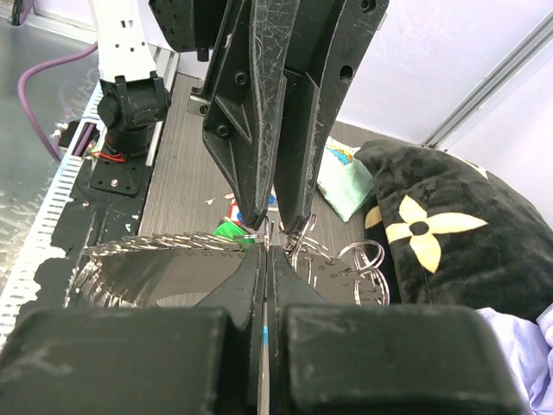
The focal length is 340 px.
Measure point (432,335) to point (257,67), straight line. [cm] Answer: Best guess: 13.6 cm.
What is the depth value of point (403,105)? [cm] Answer: Somewhere near 88.7 cm.
What's the camera's distance to point (162,85)? [cm] Answer: Roughly 47.4 cm from the viewpoint.
What depth would a depth sensor at the camera report for point (432,335)? [cm] Answer: Depth: 3.3 cm.
Report the depth value at point (478,284). [cm] Answer: Close to 43.0 cm.
the depth at point (257,67)? [cm] Answer: Estimated at 14.4 cm.
i need the depth for point (390,223)
[cm] Answer: About 54.6 cm from the camera.
